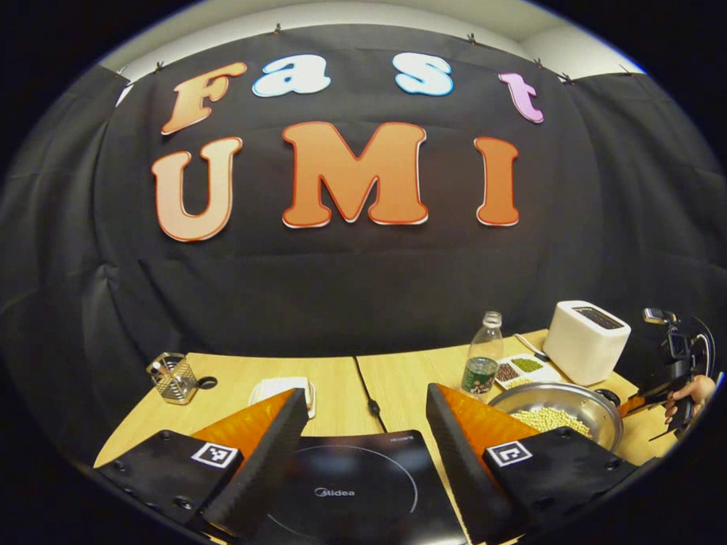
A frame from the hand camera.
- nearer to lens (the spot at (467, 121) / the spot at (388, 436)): the spot at (388, 436)
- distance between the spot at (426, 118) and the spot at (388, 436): 0.78 meters
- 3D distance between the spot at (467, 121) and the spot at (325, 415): 0.85 meters
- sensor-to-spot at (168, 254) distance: 0.55 meters
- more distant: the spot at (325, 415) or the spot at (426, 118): the spot at (426, 118)
